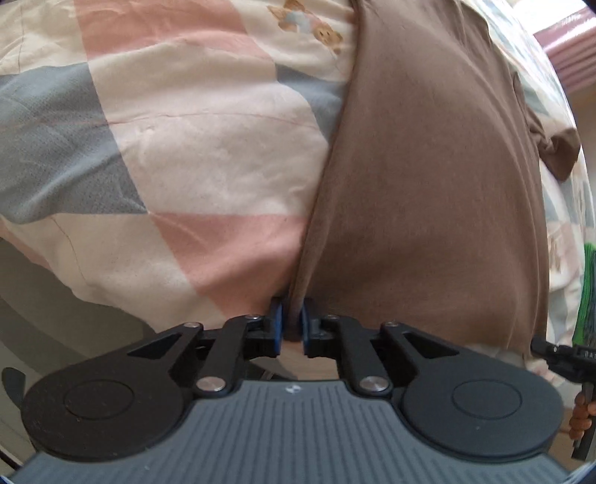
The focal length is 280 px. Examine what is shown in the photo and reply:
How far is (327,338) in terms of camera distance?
100 millimetres

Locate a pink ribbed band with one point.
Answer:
[570, 48]

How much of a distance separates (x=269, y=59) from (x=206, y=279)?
0.165 metres

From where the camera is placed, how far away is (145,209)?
0.138 metres

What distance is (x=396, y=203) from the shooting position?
0.185m

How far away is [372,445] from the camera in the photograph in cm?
4.1

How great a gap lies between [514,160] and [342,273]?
27.7 centimetres

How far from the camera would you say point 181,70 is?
0.156 m

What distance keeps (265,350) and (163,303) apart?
0.074 metres

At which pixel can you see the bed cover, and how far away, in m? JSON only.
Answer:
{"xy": [209, 156], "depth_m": 0.154}

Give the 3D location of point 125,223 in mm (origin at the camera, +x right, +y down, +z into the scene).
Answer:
(-93, -7, 135)

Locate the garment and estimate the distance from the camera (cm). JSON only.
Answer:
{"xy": [428, 179], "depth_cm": 19.8}

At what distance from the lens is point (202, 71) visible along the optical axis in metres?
0.162

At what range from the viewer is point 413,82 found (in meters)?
0.215

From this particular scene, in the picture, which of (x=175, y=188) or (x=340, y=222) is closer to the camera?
(x=175, y=188)

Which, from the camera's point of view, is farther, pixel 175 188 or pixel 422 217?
pixel 422 217

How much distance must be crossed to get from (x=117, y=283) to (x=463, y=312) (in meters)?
0.255

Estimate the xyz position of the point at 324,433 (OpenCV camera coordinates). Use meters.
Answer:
(0.006, 0.039, 0.046)

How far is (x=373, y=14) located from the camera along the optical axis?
224 millimetres

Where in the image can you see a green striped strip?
(589, 290)

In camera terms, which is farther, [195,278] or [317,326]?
[195,278]
